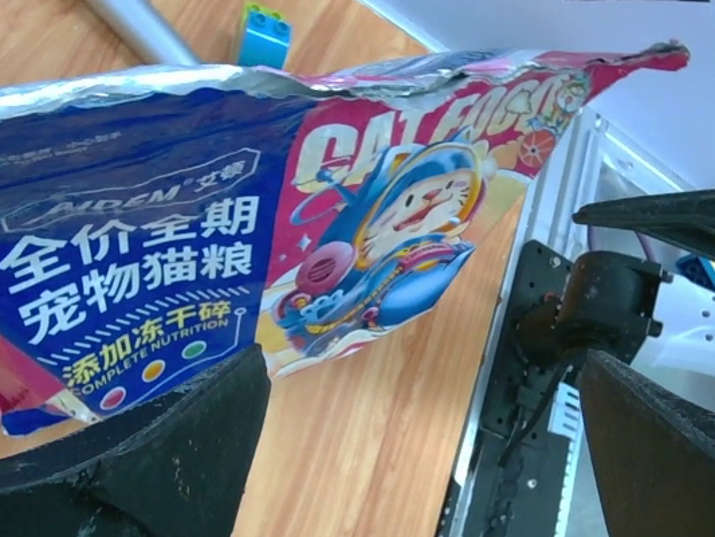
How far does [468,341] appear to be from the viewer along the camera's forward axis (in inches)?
20.52

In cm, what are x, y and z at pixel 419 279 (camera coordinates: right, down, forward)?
(3.7, 0.7, 34.2)

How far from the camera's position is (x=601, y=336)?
1.377 ft

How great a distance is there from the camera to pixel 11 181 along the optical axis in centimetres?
13.7

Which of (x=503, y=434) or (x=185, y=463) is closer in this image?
(x=185, y=463)

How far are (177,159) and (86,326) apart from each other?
0.294ft

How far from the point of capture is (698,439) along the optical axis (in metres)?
0.083

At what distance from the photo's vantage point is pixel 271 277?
255 mm

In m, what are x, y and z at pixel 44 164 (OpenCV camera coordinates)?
(-0.067, -0.022, 0.135)

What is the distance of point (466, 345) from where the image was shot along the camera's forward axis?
1.704 feet

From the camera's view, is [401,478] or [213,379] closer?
[213,379]

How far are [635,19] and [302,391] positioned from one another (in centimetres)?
48.8

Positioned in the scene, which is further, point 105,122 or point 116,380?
point 116,380

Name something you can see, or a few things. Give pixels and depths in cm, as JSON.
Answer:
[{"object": "bag", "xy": [184, 222], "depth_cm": 21.2}]

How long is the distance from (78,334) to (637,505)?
0.192 meters

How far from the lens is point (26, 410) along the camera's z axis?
1.150ft

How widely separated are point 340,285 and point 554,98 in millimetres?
138

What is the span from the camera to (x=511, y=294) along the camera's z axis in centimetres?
54.9
